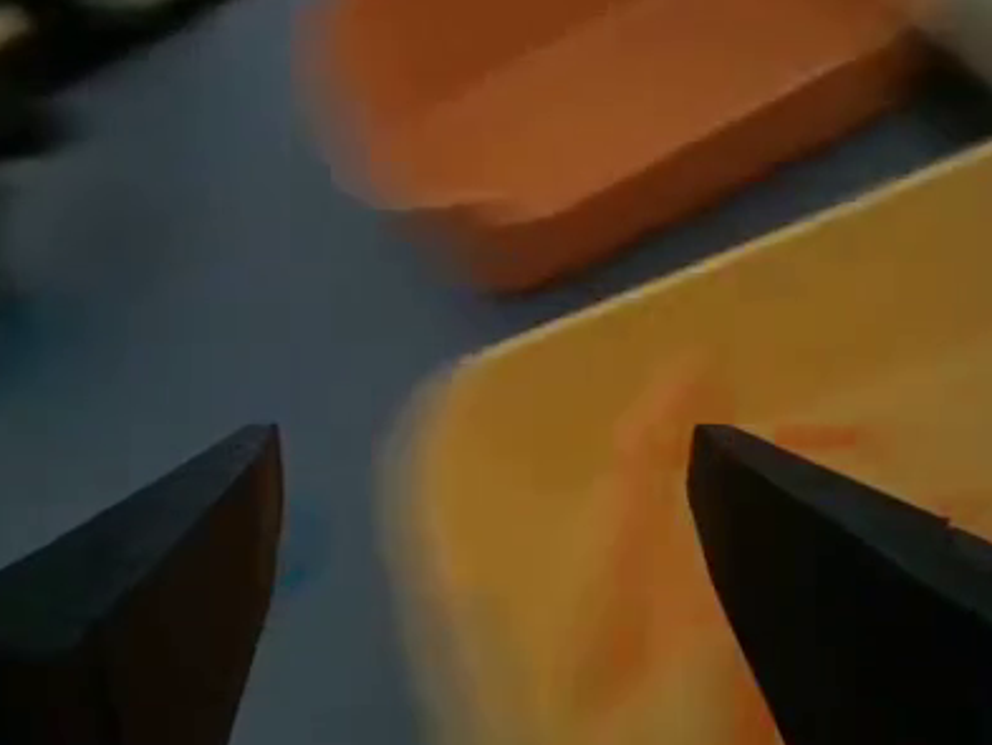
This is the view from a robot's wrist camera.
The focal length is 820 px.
Operator: From the tips of the fingers, how far is it to the yellow bin at pixel (x=957, y=337)?
Robot: About 195 mm.
